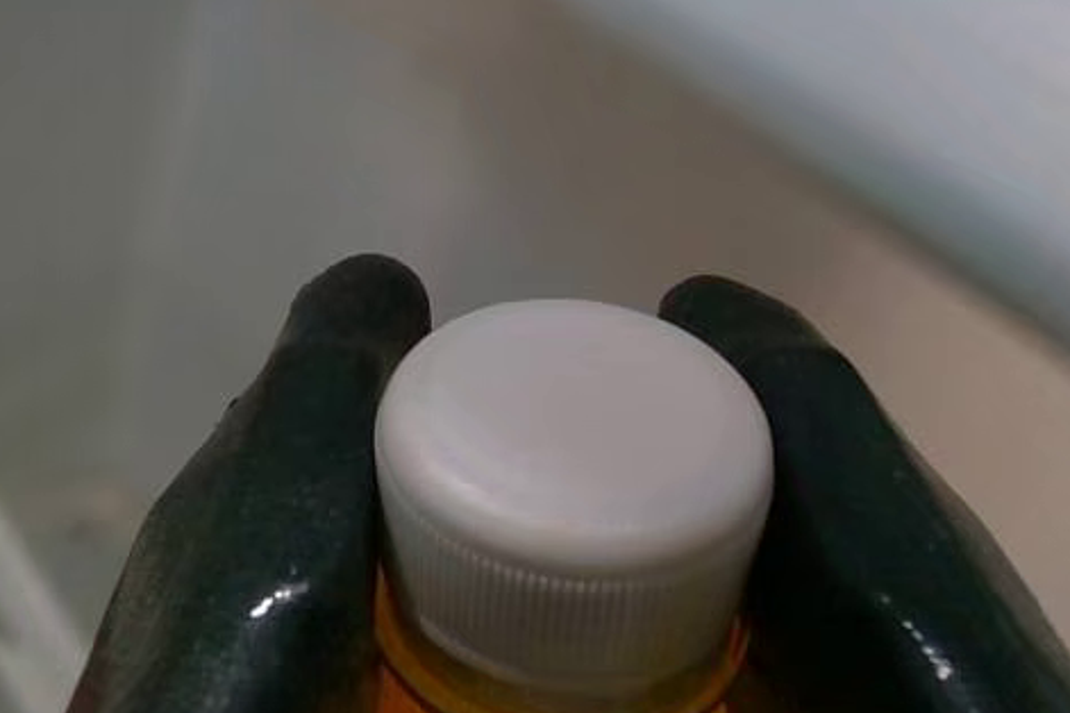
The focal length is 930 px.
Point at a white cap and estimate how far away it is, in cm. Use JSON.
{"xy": [575, 453], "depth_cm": 6.1}
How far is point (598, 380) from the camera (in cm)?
6.7
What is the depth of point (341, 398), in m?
0.07
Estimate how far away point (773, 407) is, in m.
0.07
